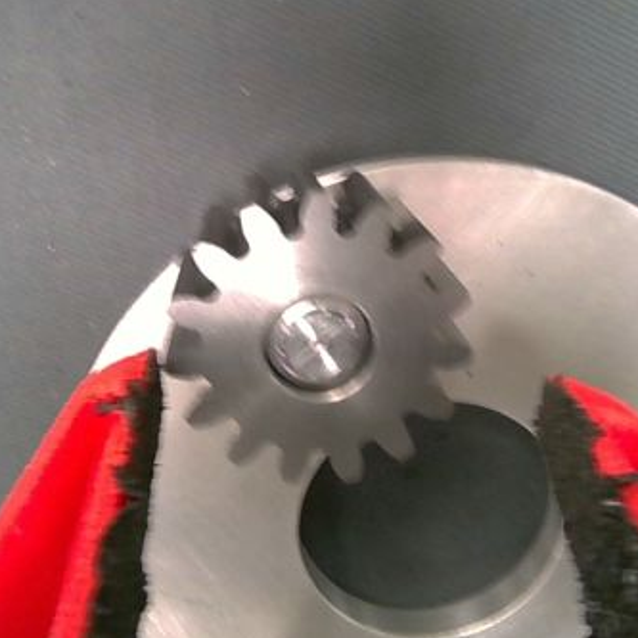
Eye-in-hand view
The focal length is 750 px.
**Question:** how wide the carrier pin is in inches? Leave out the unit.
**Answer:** 0.5

